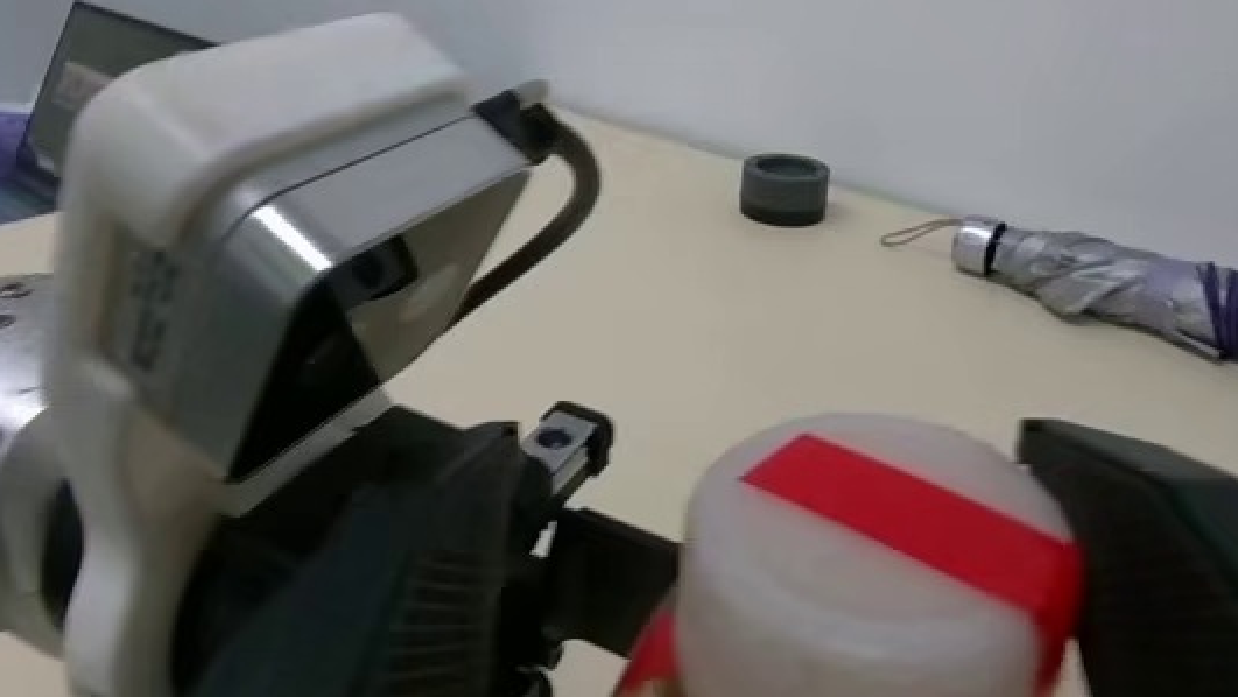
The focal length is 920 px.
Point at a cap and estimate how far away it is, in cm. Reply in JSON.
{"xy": [882, 574], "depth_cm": 8.2}
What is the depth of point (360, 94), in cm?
10.9
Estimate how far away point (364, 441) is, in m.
0.16
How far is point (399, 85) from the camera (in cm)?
11.4
